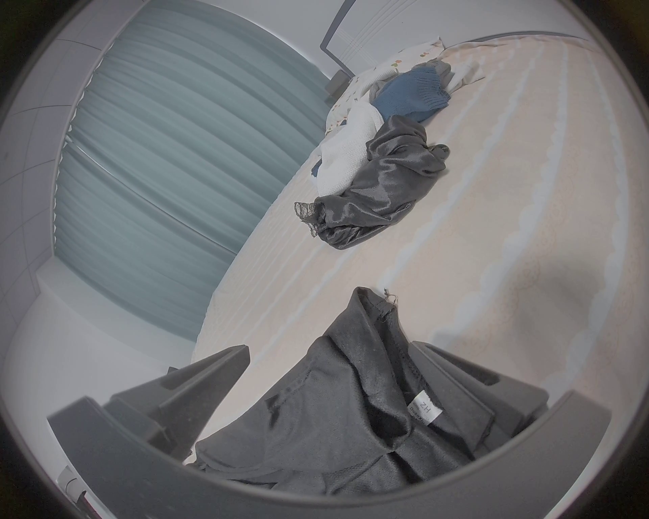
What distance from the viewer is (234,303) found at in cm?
58.7

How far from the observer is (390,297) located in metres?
0.154

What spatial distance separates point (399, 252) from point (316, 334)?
134 mm

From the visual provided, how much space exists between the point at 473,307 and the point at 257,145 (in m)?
1.479

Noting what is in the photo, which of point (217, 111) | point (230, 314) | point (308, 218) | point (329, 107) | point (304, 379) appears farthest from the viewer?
point (329, 107)

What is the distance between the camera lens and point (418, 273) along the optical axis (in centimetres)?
14.3

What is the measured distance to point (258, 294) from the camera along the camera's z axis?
427 millimetres

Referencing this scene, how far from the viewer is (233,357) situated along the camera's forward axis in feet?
0.238

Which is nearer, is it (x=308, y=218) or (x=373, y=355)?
(x=373, y=355)

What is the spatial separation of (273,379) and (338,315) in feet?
0.463

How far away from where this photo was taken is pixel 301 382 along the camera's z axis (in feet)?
0.549

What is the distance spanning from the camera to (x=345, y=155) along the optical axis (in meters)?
0.224

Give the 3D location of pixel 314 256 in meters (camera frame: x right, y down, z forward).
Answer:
(-0.017, -0.005, 0.301)

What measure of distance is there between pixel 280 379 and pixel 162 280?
1.971 m

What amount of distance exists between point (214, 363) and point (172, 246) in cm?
179.0

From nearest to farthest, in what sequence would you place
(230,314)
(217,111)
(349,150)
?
1. (349,150)
2. (230,314)
3. (217,111)

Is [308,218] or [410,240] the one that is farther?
[308,218]

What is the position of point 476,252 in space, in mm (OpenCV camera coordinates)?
(119, -6, 110)

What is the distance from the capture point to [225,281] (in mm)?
1087

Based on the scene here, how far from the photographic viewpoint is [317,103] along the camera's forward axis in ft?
3.500

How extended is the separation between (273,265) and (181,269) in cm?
156.2

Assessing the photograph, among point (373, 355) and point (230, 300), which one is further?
point (230, 300)

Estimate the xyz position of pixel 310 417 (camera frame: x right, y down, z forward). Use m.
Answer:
(-0.013, 0.153, 0.135)
